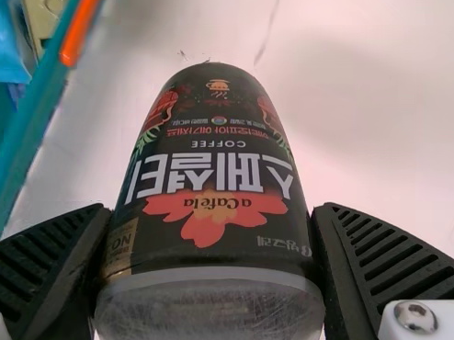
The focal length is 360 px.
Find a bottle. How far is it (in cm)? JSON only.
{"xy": [209, 315], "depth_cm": 8.6}
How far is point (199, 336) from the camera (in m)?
0.088
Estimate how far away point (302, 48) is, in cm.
29.1
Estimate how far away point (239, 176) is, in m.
0.105
